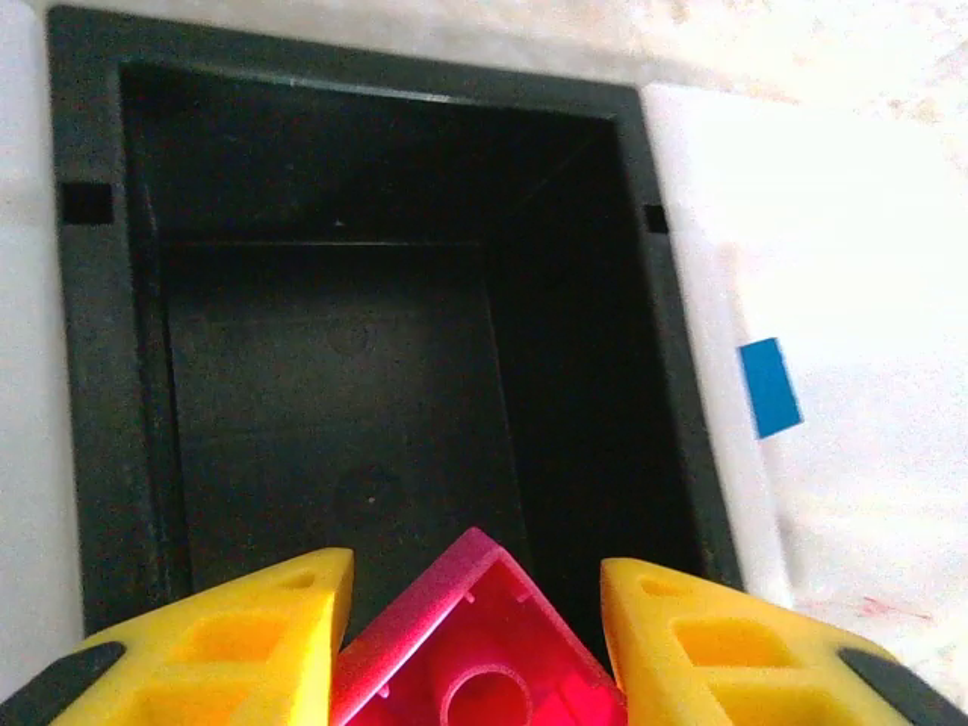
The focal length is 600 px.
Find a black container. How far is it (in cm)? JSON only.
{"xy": [91, 303], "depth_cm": 8.9}
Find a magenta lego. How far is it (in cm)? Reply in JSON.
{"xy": [477, 654], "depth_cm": 8.2}
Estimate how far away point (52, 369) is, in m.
0.085
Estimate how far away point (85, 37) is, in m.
0.095
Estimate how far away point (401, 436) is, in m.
0.181
